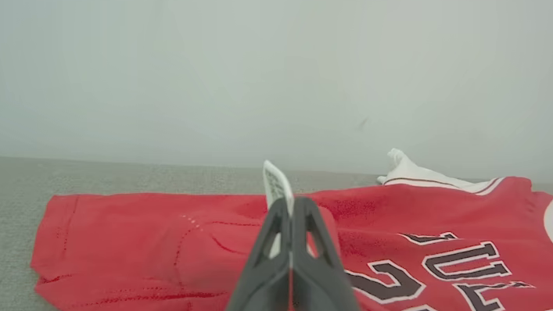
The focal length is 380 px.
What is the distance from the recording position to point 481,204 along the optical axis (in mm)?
330

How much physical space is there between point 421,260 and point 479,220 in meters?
0.092

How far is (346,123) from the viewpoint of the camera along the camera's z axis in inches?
21.30

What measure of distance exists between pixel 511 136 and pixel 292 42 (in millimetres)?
376

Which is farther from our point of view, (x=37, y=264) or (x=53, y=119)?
(x=53, y=119)

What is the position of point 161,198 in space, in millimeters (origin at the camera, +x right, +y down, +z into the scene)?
(-88, 34, 289)

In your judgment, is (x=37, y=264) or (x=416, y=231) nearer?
(x=37, y=264)

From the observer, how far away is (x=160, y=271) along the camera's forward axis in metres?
0.218

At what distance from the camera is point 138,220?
10.19 inches

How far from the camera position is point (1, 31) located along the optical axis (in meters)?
0.443

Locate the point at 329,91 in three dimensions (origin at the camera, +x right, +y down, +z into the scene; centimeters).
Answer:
(7.2, -8.6, 52.0)

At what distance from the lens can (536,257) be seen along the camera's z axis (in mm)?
270

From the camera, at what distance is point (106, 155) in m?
0.513

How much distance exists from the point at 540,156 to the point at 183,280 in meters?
0.629

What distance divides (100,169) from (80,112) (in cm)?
17.9

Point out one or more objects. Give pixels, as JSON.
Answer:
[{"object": "small white label", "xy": [277, 184]}]

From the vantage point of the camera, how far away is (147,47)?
0.470 m

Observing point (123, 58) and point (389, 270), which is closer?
point (389, 270)
